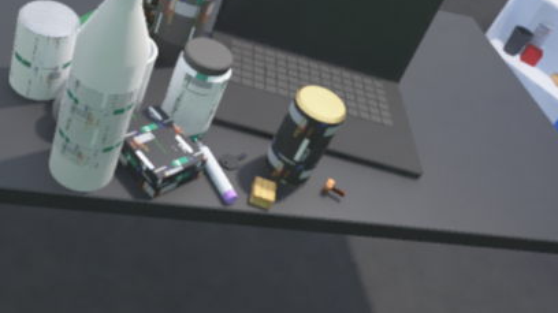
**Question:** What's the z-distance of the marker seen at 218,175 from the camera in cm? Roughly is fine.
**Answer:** ~81cm

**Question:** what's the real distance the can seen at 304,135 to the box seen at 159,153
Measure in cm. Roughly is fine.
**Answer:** ~18cm

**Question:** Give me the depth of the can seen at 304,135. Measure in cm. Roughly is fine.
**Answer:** ~81cm

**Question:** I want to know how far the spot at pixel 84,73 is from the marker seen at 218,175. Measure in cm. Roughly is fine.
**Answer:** ~24cm

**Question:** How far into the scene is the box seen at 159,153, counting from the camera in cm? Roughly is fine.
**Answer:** ~77cm

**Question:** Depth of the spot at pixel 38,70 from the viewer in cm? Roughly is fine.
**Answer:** ~76cm

